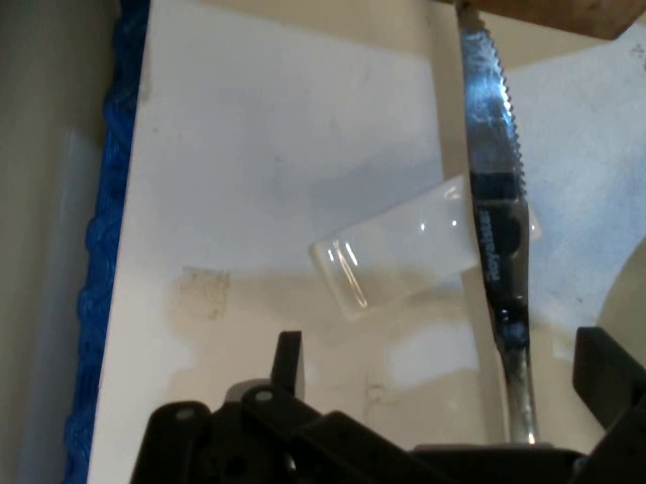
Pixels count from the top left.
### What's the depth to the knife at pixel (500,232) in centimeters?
20.6 cm

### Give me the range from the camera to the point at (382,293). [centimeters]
22.3 cm

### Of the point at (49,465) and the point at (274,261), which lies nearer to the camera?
the point at (274,261)

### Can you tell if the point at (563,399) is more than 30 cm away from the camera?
no

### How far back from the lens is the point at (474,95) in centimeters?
21.2 cm

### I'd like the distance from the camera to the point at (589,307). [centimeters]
21.5 cm

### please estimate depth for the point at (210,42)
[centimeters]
24.0 cm

